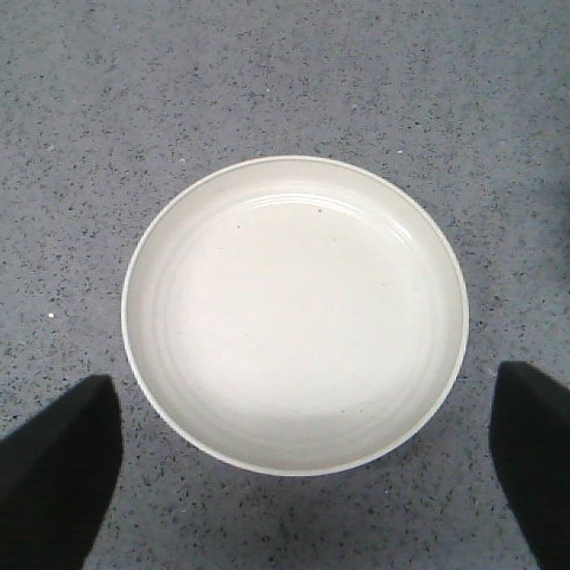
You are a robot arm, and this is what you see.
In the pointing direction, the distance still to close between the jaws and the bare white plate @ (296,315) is 21 centimeters.
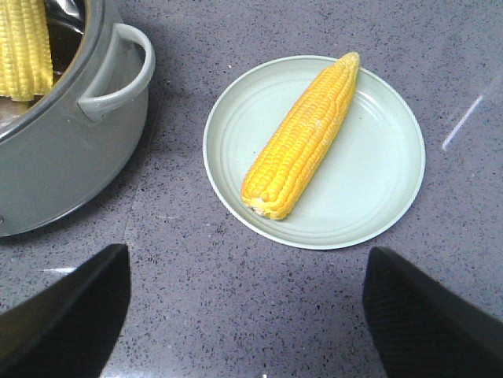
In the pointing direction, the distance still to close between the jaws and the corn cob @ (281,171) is 19 centimeters.
